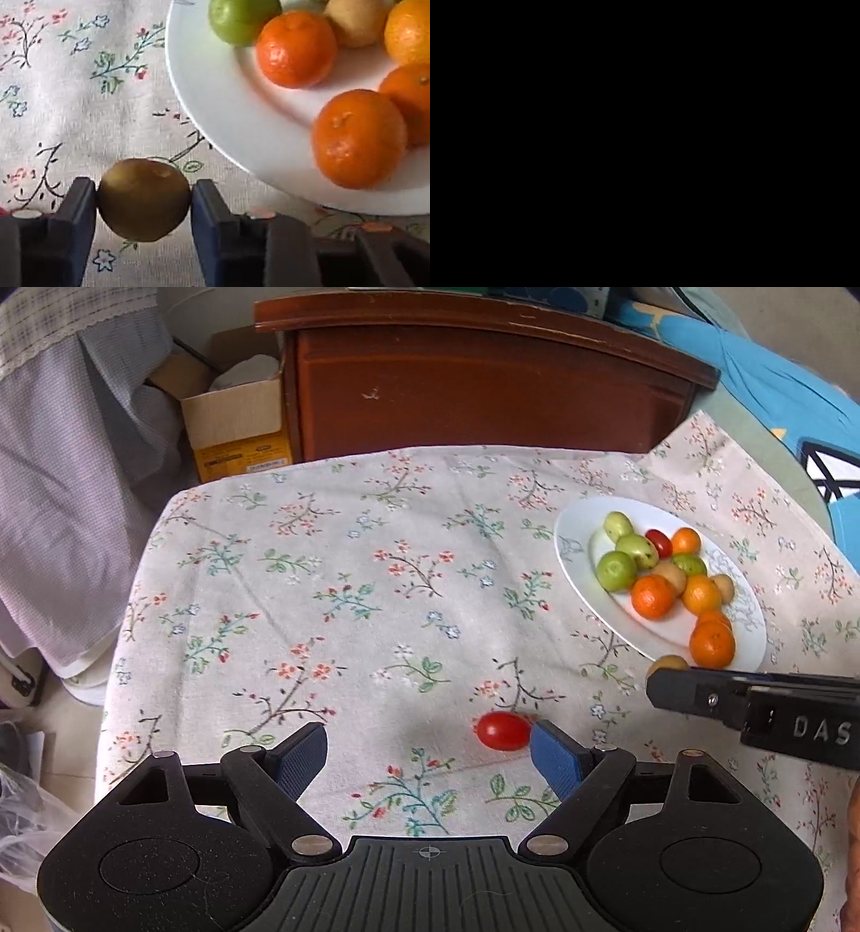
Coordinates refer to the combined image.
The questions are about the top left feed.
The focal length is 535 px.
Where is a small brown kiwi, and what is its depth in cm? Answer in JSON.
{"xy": [142, 198], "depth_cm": 13.2}
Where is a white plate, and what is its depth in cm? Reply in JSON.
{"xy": [204, 77], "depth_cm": 22.7}
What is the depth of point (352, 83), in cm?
20.8
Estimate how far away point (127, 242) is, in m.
0.200
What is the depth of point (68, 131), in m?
0.249
